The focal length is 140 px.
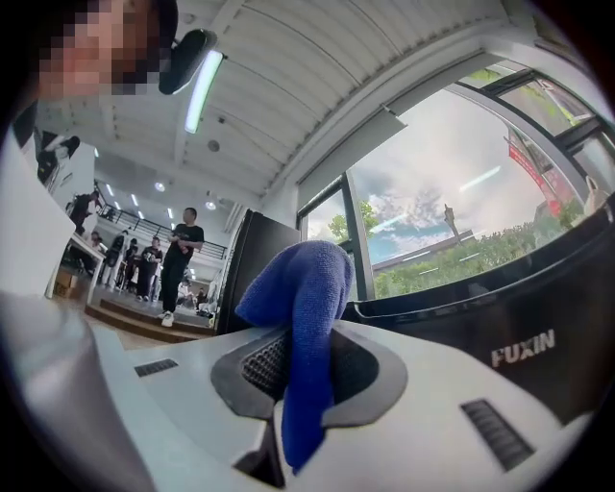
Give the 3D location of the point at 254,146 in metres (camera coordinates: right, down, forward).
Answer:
(-0.978, -1.695, 2.087)

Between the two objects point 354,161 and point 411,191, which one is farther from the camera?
point 354,161

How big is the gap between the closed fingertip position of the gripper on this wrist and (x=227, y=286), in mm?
691

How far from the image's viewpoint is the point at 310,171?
2.225 m

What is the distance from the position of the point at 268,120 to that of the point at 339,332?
263.3 centimetres

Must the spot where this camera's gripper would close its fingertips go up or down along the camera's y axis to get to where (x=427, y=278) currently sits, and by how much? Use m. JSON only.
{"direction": "down", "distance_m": 0.140}

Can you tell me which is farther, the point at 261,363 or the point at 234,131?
the point at 234,131

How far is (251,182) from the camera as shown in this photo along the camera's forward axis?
9.027ft

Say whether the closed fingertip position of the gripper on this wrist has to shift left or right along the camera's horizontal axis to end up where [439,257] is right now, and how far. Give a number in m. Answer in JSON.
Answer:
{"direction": "right", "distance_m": 0.776}

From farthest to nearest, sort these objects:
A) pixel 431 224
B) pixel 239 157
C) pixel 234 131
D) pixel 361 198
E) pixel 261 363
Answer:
pixel 239 157
pixel 234 131
pixel 361 198
pixel 431 224
pixel 261 363

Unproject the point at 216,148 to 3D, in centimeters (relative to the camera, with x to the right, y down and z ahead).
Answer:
(-140.8, -145.1, 168.3)

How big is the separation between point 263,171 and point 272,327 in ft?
9.904

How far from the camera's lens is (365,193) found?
1.293 m

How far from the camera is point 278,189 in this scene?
8.420 ft

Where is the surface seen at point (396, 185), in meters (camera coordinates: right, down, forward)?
(0.699, -0.500, 1.052)

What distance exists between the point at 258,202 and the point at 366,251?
9.201ft

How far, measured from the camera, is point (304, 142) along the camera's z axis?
203.3cm

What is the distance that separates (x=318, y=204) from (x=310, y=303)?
1916mm

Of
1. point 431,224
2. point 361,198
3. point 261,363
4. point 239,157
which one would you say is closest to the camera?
point 261,363

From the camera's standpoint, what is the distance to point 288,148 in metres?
2.169

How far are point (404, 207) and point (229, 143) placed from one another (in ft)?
8.996

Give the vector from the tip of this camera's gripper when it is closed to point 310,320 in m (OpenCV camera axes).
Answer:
(0.006, -0.008, -0.025)

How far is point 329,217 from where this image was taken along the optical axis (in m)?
1.666

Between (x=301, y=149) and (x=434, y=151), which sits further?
(x=301, y=149)

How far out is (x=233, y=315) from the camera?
0.610m

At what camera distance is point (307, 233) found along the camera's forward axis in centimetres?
195.3

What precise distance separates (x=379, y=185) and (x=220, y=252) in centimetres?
736.7
